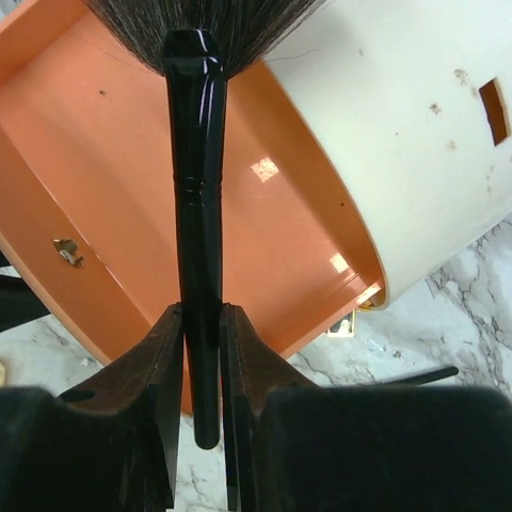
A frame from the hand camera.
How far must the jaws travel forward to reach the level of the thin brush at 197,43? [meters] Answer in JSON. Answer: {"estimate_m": 0.022}
